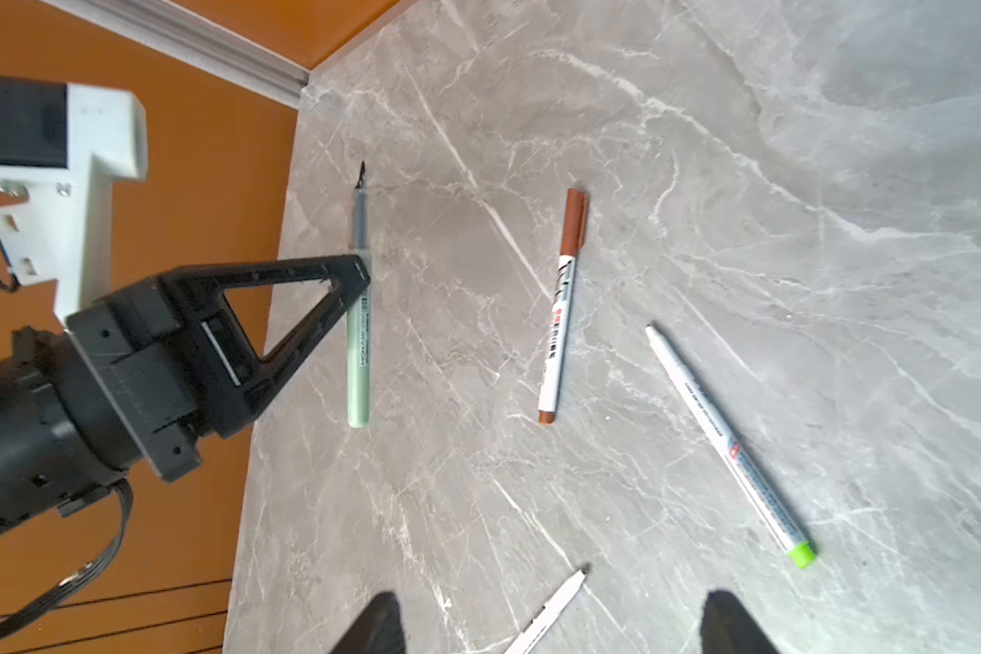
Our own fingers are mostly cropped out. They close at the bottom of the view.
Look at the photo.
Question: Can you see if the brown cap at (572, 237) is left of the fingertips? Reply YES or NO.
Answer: NO

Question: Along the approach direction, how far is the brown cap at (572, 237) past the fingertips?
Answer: Approx. 27.5 cm

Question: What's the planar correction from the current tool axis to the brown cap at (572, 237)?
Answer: 1.0 cm to the right, then 3.7 cm down

